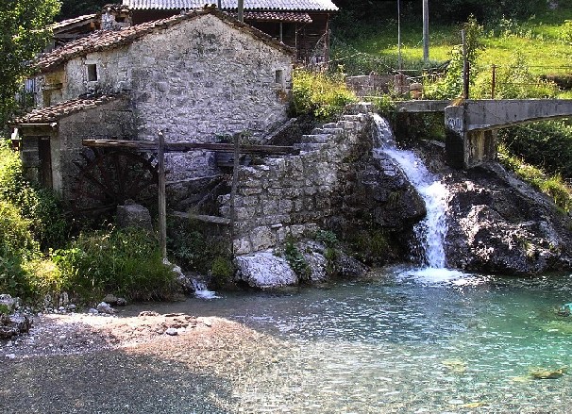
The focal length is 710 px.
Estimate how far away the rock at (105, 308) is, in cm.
1157.8
